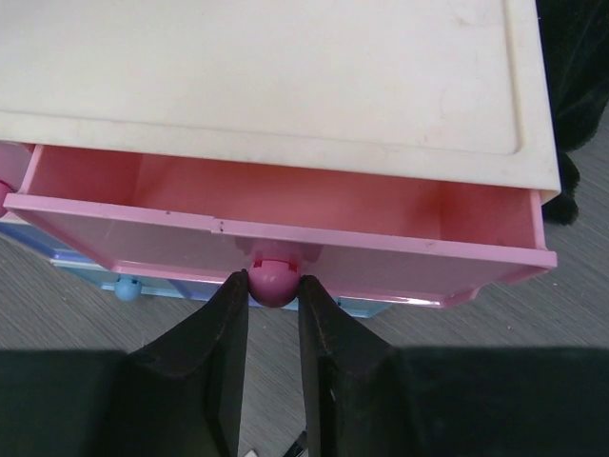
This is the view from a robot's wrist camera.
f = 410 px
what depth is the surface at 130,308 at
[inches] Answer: Approx. 12.9 inches
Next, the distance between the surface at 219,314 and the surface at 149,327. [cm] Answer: Approx. 25.2 centimeters
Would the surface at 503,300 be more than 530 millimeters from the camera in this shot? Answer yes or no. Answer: No
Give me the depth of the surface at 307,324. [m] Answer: Approx. 0.118 meters
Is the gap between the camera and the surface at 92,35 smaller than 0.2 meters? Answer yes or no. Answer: Yes
